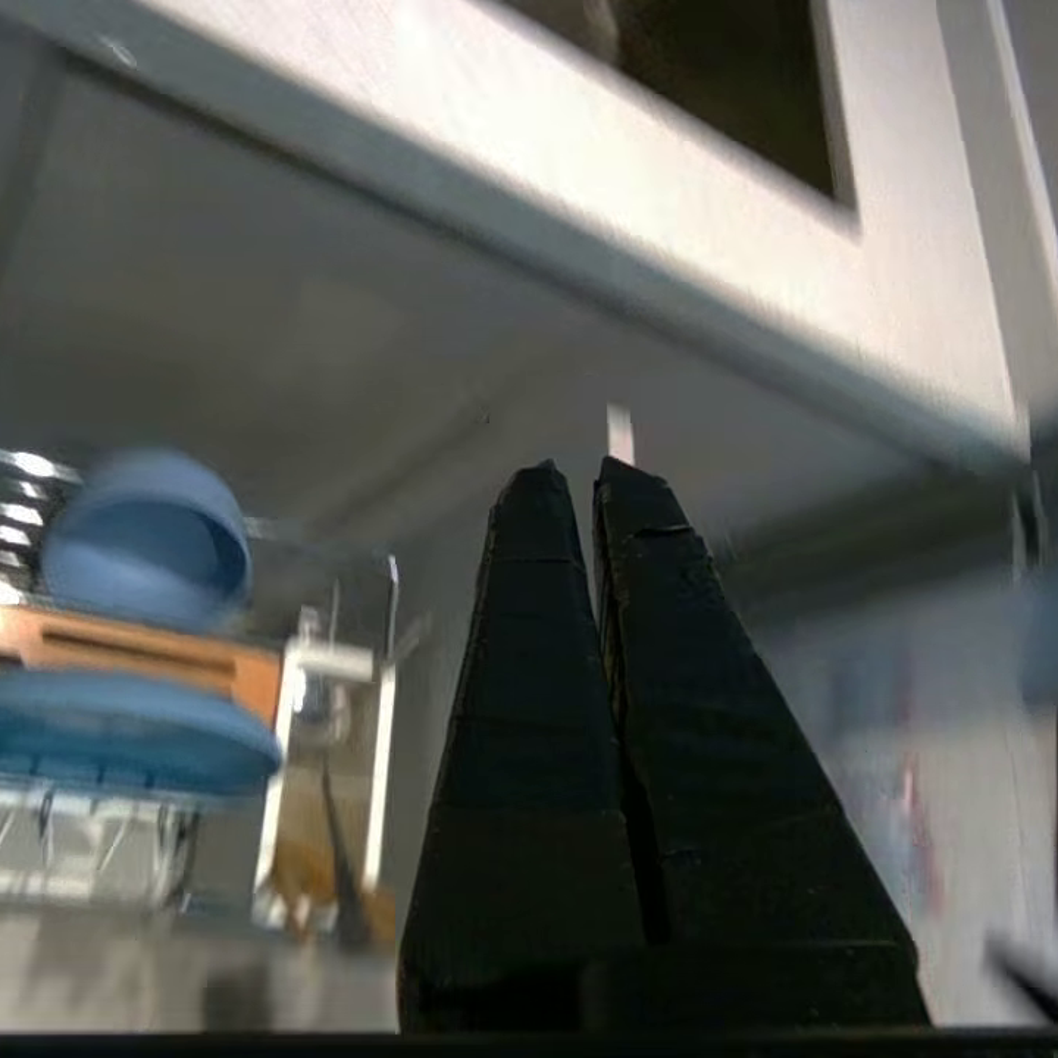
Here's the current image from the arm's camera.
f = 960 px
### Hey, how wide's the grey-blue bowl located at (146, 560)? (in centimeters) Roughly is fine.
About 10 centimeters across.

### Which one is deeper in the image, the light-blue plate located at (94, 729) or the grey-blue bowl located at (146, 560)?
The grey-blue bowl.

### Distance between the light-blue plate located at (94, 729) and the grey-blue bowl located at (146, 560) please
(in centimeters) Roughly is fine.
Roughly 13 centimeters in a straight line.

